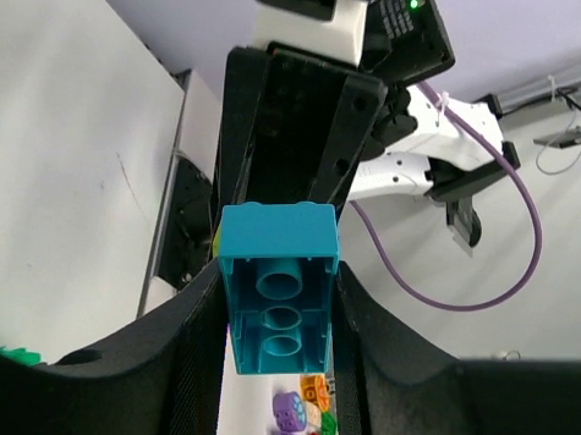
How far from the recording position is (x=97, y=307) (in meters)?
0.49

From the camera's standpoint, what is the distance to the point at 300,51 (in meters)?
0.25

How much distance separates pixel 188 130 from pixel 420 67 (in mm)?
500

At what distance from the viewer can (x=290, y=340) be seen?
15.0 cm

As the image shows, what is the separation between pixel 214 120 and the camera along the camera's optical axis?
82.6 cm

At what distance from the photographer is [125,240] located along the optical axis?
0.55 meters

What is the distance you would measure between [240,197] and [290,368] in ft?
0.39

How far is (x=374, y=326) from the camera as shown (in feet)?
0.30

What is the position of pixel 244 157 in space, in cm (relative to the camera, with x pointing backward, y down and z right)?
(-24.8, -3.1, -2.4)

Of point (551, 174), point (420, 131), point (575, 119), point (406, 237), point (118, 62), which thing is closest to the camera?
point (420, 131)

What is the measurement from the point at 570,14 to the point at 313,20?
26.77 inches

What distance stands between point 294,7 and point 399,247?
1.22 meters

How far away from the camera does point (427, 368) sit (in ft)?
0.23

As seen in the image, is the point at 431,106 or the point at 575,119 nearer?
the point at 431,106

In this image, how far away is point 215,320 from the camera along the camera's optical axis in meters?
0.12

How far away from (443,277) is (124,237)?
1.23 metres

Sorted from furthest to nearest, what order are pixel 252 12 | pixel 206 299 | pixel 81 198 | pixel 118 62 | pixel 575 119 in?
pixel 575 119
pixel 252 12
pixel 118 62
pixel 81 198
pixel 206 299

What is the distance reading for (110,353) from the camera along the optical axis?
0.08 meters

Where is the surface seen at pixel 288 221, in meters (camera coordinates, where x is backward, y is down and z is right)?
(-0.129, 0.001, -0.001)

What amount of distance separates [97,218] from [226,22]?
0.38 metres

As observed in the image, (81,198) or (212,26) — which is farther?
(212,26)

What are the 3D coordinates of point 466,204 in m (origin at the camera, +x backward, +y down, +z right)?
(-0.906, -0.025, 0.337)

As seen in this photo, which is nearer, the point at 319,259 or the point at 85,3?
the point at 319,259
